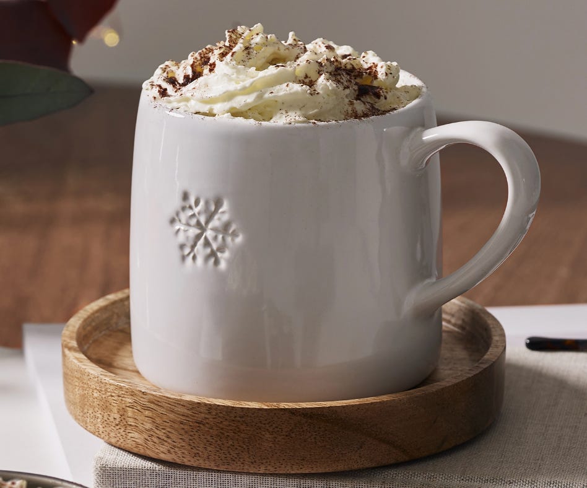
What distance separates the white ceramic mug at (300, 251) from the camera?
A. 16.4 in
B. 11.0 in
A.

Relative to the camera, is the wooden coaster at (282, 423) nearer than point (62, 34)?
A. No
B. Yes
B.

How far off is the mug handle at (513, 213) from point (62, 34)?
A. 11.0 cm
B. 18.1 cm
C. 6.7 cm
B.

